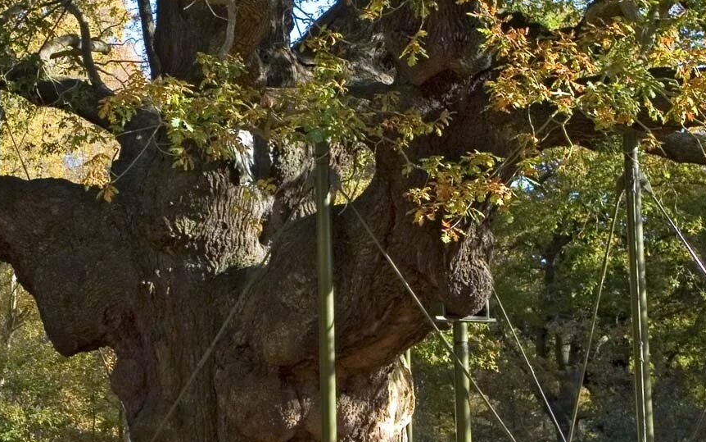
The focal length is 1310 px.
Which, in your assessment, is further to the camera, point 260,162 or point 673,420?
point 673,420

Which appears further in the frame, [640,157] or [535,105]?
[640,157]

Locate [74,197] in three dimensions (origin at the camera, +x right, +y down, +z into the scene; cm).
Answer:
(-202, -17, 938)

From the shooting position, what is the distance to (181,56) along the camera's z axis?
31.8 feet

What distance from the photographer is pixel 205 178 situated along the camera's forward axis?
9248 millimetres

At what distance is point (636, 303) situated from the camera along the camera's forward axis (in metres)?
7.14

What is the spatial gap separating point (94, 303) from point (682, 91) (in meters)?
4.60

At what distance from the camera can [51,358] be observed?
73.6 feet

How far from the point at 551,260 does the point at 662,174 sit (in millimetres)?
11735

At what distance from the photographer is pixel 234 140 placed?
725 centimetres

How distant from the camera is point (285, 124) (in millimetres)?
6922

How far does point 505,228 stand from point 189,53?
12167 millimetres

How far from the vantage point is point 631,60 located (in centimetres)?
627

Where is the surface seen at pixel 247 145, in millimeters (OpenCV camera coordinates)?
(-738, -528, 9150)

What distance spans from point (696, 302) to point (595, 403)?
93.5 inches

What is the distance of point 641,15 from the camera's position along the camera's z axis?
685 centimetres

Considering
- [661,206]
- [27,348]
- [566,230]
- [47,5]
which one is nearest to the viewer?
[661,206]

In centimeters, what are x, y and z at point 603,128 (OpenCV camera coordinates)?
(134, -50, 716)

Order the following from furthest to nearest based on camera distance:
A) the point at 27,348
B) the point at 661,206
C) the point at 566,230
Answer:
the point at 27,348 > the point at 566,230 > the point at 661,206

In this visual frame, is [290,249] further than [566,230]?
No

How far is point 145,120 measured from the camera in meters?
9.97

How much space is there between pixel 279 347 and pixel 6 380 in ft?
54.0

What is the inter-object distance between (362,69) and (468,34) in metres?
2.06
